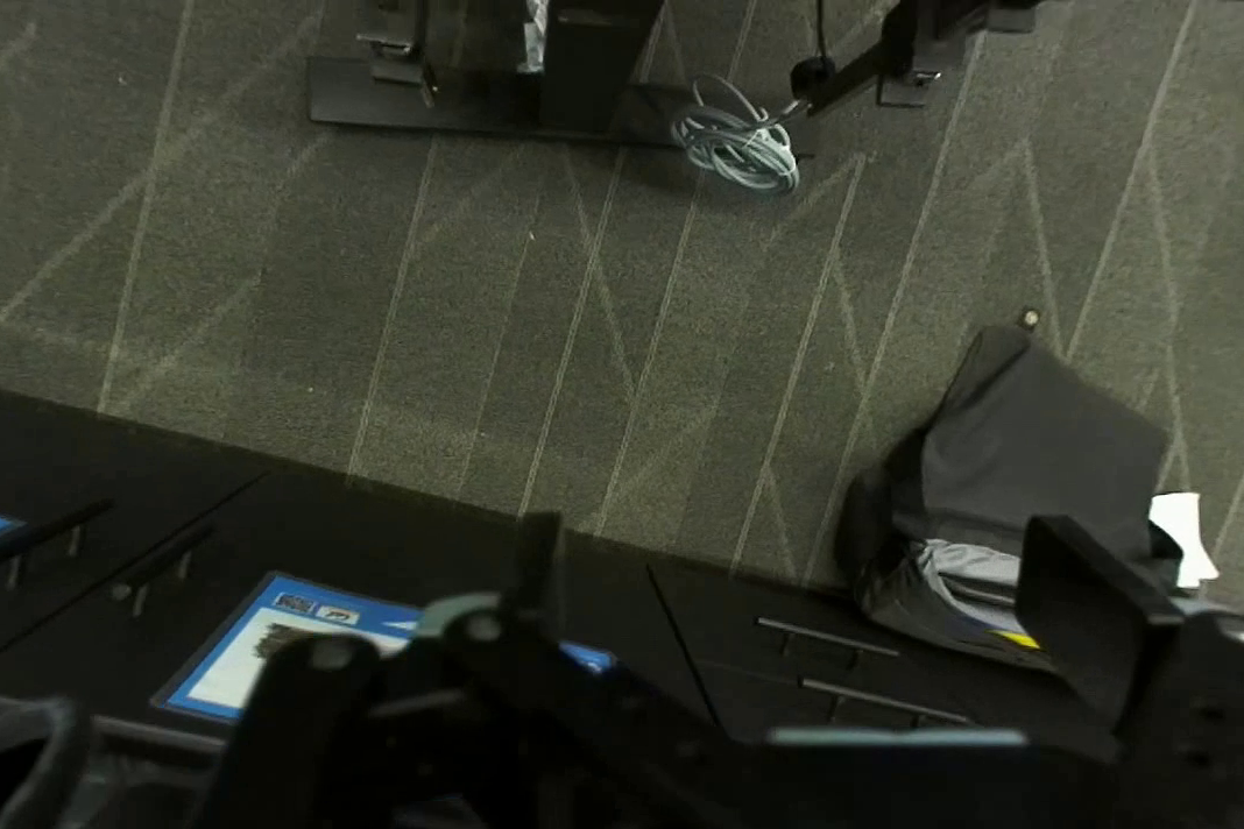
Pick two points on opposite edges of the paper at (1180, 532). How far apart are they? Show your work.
True span ≈ 14.2 cm
Edges: (1171, 493), (1194, 587)
Apparent span = √((1194 - 1171)² + (587 - 493)²) = 97 px
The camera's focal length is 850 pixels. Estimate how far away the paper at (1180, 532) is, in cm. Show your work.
Depth = focal length · true span / apparent span = 850 · 14.2 / 97 = 124.4 cm
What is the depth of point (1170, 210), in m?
1.197
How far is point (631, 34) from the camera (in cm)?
74.5
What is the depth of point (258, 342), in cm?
107.3
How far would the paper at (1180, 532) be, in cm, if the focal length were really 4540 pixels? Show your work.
Depth = focal length · true span / apparent span = 4540 · 14.2 / 97 = 664.6 cm
